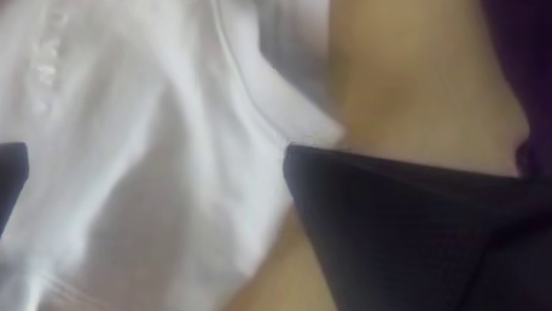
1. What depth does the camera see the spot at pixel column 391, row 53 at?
21.8 centimeters
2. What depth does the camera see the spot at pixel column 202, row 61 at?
19.5 centimeters
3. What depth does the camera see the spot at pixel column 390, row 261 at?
7.7 centimeters
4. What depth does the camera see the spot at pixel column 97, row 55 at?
18.9 centimeters
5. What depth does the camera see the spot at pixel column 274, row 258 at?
21.4 centimeters
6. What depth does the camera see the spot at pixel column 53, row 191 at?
19.1 centimeters
